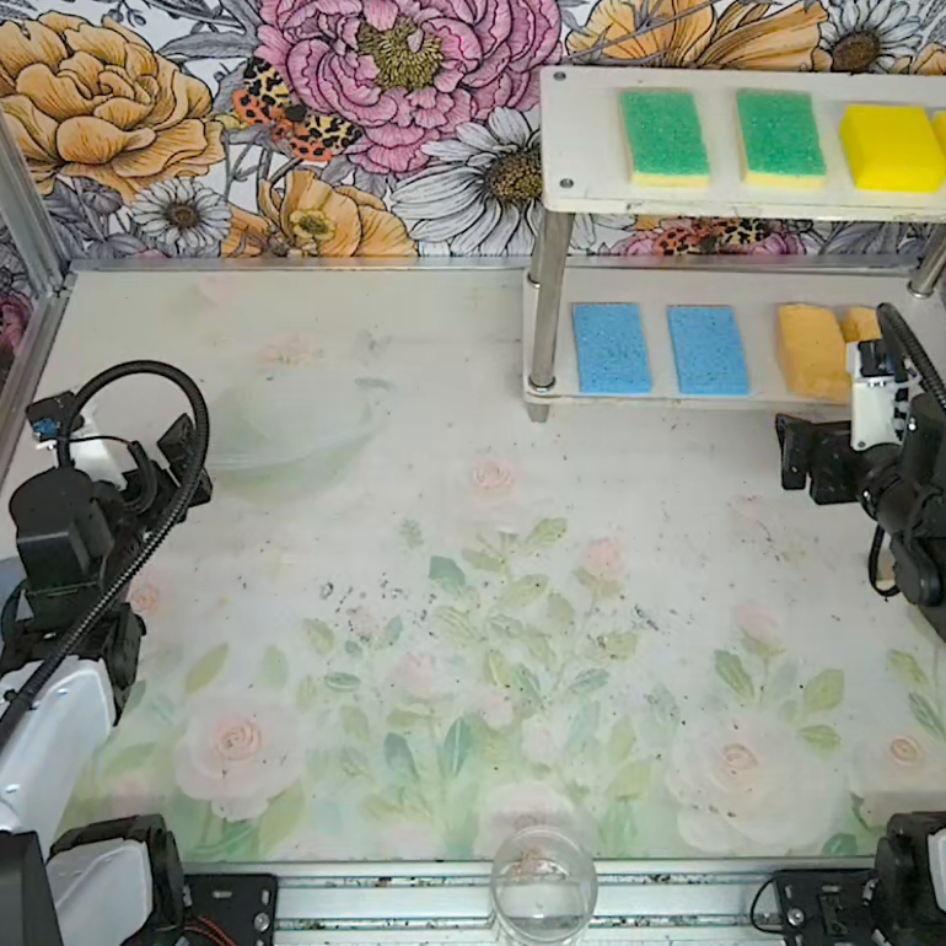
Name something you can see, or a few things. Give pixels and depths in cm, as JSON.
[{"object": "clear glass cup", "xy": [543, 885], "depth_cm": 78.3}]
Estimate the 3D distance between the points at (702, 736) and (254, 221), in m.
0.818
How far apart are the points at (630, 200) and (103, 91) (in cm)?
65.0
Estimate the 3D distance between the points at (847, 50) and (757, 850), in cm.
83.0
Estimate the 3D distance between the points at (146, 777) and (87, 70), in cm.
75.5
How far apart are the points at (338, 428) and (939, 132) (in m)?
0.683
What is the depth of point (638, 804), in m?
0.817
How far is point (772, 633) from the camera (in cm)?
92.1
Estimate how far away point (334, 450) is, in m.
1.072
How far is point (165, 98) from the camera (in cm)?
109.9
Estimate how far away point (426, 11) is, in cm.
102.0
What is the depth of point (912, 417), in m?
0.685
